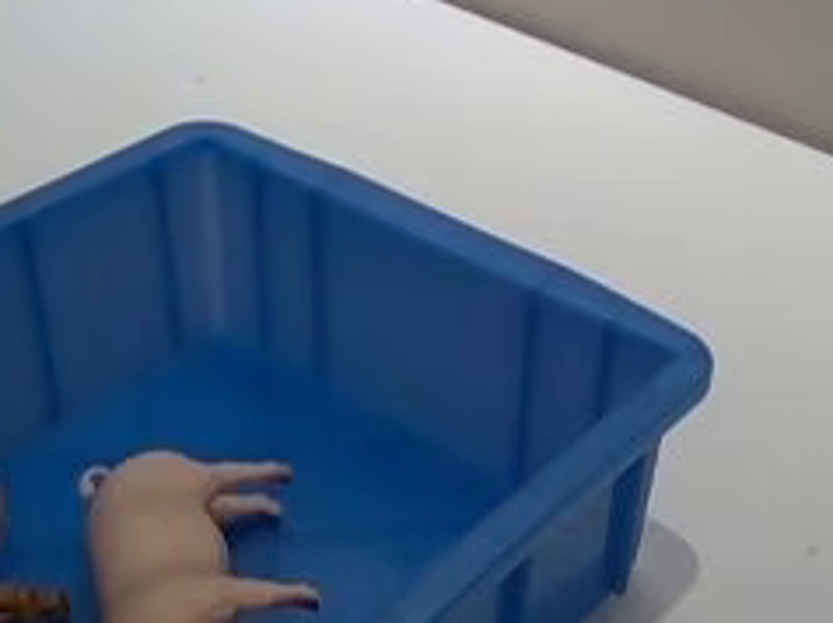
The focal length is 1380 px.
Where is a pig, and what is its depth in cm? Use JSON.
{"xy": [173, 589], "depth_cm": 31.8}
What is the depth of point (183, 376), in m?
0.419
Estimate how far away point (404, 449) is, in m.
0.404
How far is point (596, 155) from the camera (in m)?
0.566
